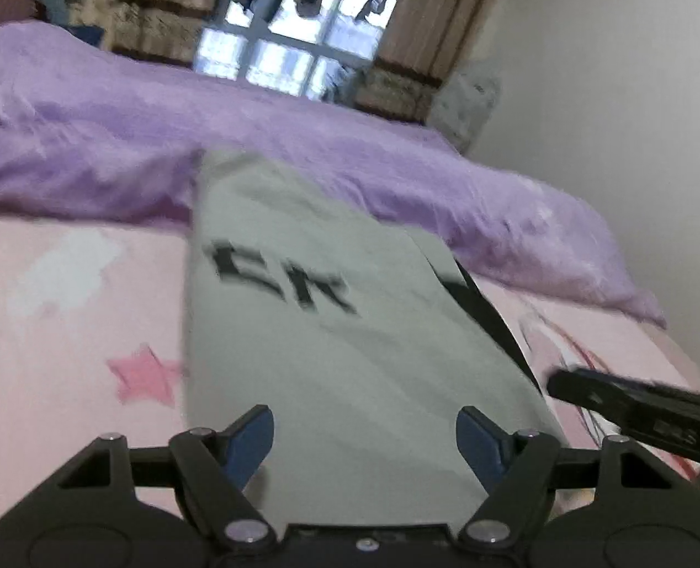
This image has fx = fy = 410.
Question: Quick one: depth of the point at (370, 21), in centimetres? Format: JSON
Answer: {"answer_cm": 302.2}

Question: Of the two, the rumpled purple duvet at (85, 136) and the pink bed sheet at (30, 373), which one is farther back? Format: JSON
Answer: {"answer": "rumpled purple duvet"}

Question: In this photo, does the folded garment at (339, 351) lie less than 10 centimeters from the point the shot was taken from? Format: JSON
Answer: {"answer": false}

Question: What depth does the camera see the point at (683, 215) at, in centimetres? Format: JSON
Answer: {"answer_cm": 113.9}

